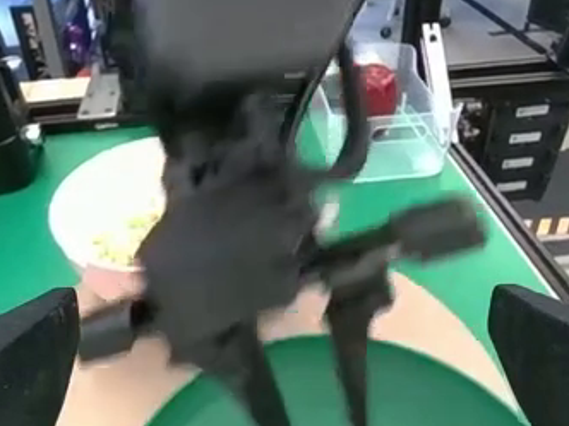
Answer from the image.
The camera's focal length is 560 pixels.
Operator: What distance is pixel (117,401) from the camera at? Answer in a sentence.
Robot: Measured from the camera, pixel (117,401) is 388 mm away.
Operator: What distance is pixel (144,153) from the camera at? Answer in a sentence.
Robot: Measured from the camera, pixel (144,153) is 501 mm away.
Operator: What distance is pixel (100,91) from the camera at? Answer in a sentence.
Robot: Measured from the camera, pixel (100,91) is 770 mm away.
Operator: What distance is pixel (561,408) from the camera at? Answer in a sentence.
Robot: Measured from the camera, pixel (561,408) is 91 mm away.
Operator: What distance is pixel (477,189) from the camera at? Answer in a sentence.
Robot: Measured from the camera, pixel (477,189) is 609 mm away.
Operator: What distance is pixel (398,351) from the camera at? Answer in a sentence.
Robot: Measured from the camera, pixel (398,351) is 381 mm away.
